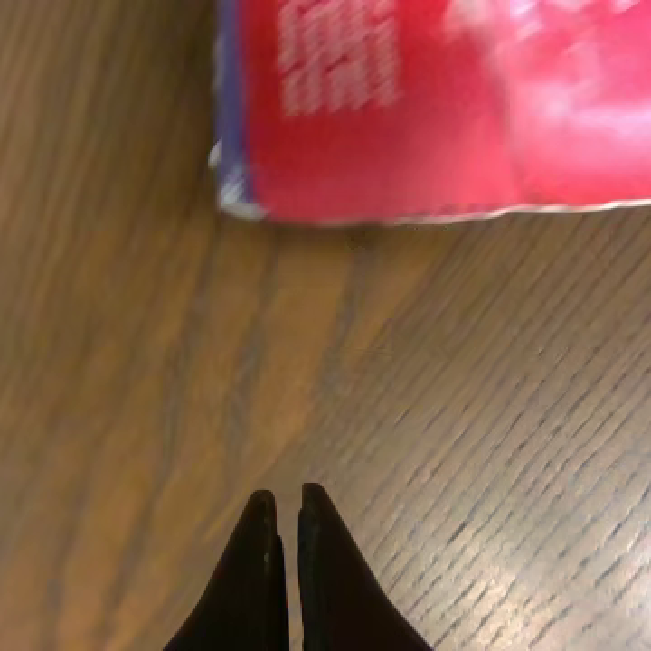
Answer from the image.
Q: The red packet at pixel (478, 100) right of the gripper?
A: Yes
Q: Still short of the red packet at pixel (478, 100) after the jaws advance 0.8 inches straight ahead?
A: Yes
